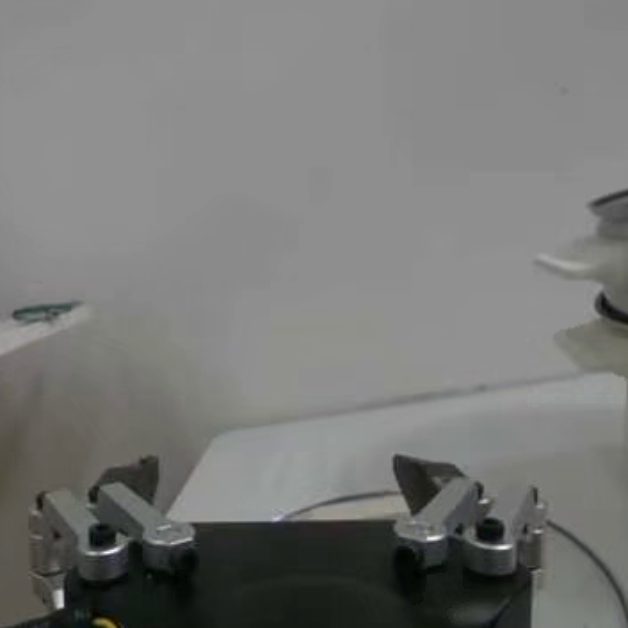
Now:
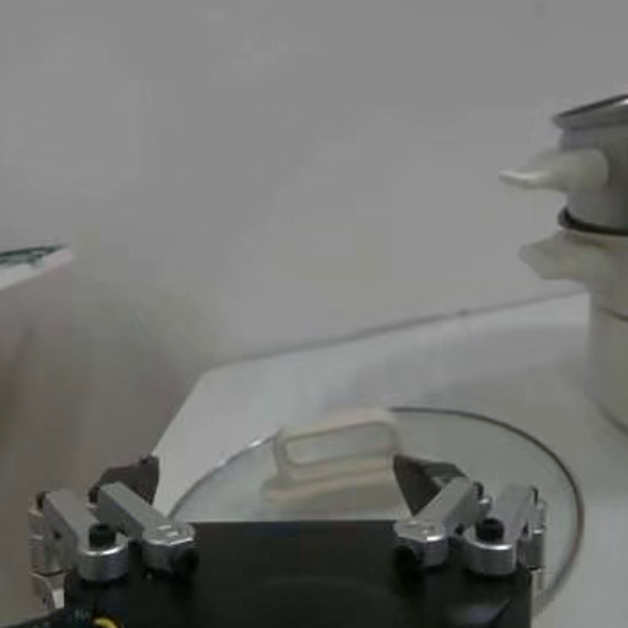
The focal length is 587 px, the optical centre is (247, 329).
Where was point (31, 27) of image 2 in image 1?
[62, 88]
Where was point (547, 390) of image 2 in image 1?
[578, 479]
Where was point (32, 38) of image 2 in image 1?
[63, 98]
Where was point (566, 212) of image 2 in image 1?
[603, 299]
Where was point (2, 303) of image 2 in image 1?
[13, 355]
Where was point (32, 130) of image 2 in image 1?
[56, 186]
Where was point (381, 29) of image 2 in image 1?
[407, 104]
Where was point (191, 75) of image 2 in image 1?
[217, 140]
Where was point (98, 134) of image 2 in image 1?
[121, 193]
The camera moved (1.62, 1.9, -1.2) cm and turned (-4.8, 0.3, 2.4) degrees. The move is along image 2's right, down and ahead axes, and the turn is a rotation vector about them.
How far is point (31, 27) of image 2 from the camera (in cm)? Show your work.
In image 1: (62, 88)
Lens distortion: small
Corrected for the turn = (62, 88) rotated by (4.8, -0.3, -2.4) degrees = (40, 36)
Disparity in x = 40 - 31 = 9 px, too small to triangulate
Depth ≈ 74.2 cm
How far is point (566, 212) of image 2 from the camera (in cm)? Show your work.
In image 1: (603, 299)
Lens distortion: small
Corrected for the turn = (603, 299) rotated by (4.8, -0.3, -2.4) degrees = (599, 235)
Disparity in x = 599 - 566 = 33 px
Pixels from centre = 599 - 247 = 352 px
Depth = (focal length * move right - pixels from centre * move ahead) / disparity = (587 * 1.62 - 352 * (-1.2)) / 33 = (950.94 - (-422.4)) / 33 = 1373.34 / 33 = 41.6 cm
